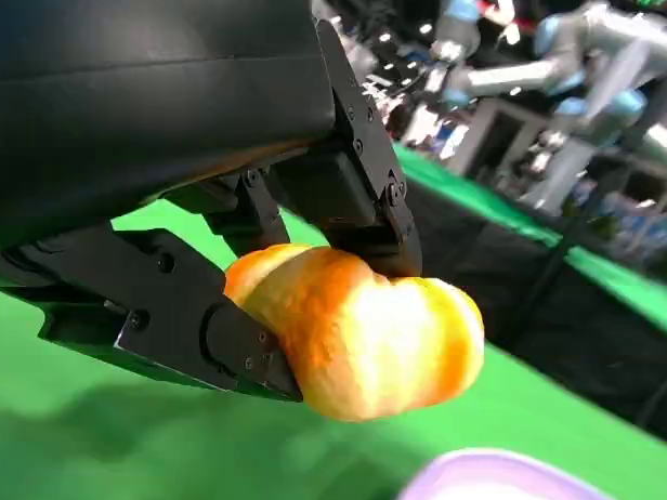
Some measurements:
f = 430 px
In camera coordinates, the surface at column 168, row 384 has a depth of 19 cm.
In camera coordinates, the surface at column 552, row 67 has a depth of 144 cm.
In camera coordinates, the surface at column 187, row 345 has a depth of 9 cm.
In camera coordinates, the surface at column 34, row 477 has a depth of 13 cm.
